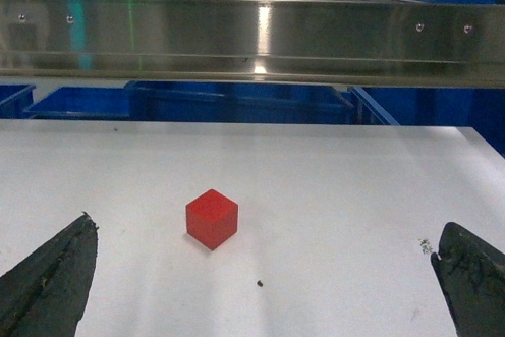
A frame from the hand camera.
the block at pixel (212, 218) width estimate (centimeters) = 5.2
